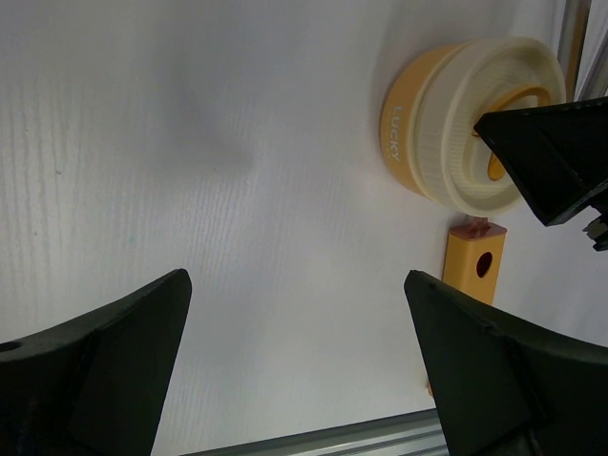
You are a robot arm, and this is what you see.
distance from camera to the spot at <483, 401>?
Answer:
Depth: 8.8 centimeters.
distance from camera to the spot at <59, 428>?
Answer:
Depth: 6.9 centimeters.
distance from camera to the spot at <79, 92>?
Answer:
Depth: 20.4 centimeters.
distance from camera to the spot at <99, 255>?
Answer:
Depth: 23.6 centimeters.
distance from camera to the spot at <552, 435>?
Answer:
Depth: 6.7 centimeters.
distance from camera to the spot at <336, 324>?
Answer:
Depth: 33.3 centimeters.
